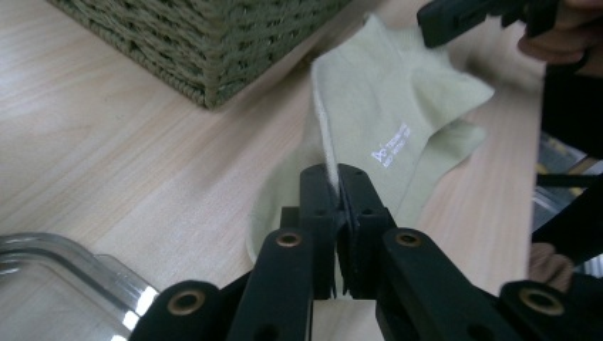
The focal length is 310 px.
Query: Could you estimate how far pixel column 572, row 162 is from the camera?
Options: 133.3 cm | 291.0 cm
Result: 133.3 cm
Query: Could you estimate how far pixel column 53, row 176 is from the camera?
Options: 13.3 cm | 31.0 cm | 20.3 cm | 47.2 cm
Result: 13.3 cm
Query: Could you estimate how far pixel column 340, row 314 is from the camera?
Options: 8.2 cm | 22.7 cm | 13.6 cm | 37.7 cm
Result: 13.6 cm
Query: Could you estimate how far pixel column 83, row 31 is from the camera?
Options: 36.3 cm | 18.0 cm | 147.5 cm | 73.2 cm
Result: 18.0 cm
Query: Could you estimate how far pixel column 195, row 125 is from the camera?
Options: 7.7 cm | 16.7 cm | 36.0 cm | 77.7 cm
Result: 16.7 cm
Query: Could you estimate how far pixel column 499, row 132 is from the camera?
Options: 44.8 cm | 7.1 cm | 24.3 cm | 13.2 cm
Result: 24.3 cm
